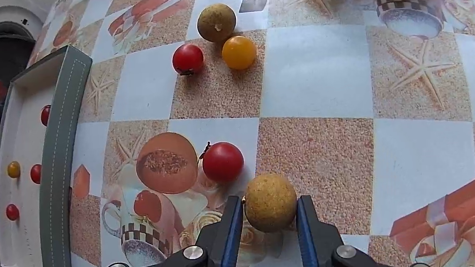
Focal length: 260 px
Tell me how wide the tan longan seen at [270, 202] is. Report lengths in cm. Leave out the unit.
2.3
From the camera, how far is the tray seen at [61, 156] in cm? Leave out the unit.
18.0
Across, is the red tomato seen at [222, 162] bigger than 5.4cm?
no
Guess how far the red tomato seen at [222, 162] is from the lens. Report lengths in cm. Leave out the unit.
13.3
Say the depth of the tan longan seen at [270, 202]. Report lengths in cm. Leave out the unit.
11.0
